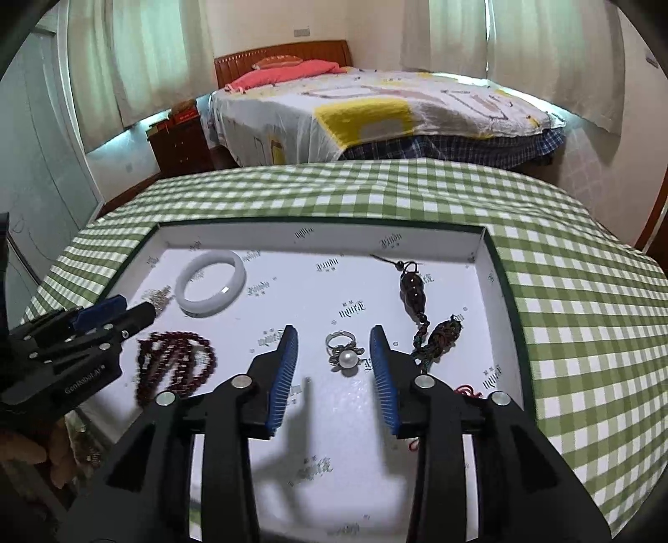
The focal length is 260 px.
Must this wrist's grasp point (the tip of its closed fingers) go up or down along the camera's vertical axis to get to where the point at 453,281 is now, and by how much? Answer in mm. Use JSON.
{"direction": "up", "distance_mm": 27}

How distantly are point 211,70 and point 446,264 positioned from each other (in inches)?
95.04

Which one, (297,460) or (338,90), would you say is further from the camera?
(338,90)

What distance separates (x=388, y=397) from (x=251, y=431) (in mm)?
46

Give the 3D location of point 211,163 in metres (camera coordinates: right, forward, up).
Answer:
(-1.017, 1.844, 0.874)

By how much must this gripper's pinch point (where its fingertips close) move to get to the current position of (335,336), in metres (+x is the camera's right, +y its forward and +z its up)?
(0.000, 0.037, -0.008)

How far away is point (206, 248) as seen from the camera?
0.247m

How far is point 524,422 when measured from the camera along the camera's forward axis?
5.1 cm

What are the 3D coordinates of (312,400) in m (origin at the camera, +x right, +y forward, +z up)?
(-0.012, 0.137, -0.077)

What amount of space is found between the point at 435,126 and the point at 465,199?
34.4cm

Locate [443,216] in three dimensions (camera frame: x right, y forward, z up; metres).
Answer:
(0.110, 0.241, 0.053)

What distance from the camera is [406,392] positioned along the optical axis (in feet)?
0.247

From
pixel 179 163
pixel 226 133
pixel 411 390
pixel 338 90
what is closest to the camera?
pixel 411 390

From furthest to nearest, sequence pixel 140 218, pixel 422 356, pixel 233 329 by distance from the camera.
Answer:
pixel 140 218 > pixel 233 329 > pixel 422 356

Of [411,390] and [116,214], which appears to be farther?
[116,214]

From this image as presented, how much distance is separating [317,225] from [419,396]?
0.534 ft

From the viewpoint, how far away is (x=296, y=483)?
0.102 meters

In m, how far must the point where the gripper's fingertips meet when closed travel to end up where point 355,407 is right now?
0.044

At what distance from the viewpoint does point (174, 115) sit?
1482 mm

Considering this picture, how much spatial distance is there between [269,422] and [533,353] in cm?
17.8

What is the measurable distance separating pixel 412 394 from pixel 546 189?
0.455 m

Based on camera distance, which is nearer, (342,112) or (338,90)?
(342,112)

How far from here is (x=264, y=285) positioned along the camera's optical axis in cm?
20.5

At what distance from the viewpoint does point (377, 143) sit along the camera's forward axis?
1.562 ft

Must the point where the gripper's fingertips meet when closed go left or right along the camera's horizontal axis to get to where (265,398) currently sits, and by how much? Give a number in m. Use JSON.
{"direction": "left", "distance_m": 0.023}

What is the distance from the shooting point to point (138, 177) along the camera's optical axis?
5.883 ft

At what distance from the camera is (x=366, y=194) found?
0.269 meters
